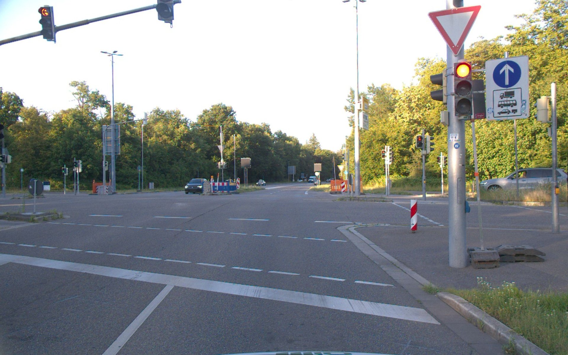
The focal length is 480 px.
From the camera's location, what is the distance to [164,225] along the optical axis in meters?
14.3

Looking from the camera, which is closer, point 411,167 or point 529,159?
point 529,159

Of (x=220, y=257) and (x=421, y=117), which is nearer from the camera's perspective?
(x=220, y=257)

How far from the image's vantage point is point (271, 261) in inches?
329

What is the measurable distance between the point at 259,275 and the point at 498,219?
1029 cm

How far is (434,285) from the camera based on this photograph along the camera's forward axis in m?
6.38

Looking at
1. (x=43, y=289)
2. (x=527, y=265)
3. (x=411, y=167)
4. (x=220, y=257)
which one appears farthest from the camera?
(x=411, y=167)

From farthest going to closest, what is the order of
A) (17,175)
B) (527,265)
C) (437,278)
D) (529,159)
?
(17,175), (529,159), (527,265), (437,278)

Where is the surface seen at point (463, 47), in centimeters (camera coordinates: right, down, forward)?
(284, -197, 774)

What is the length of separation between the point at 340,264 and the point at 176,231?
19.8ft

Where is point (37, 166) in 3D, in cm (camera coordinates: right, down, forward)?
(-3504, -100, 6658)

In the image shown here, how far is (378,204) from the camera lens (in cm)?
2168

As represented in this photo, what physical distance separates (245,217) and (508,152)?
32.8 meters

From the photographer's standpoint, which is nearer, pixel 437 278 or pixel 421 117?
pixel 437 278

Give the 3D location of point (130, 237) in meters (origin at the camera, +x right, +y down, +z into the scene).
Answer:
(-3.86, 1.46, 11.65)

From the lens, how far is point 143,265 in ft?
26.2

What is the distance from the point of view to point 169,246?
10.1 m

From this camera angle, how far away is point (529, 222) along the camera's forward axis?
1405 cm

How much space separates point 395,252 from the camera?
9.38 metres

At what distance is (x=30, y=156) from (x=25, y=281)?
67509mm

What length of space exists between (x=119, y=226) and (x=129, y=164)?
2729 inches

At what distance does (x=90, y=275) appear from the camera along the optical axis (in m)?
7.23

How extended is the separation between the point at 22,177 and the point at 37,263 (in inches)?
2468
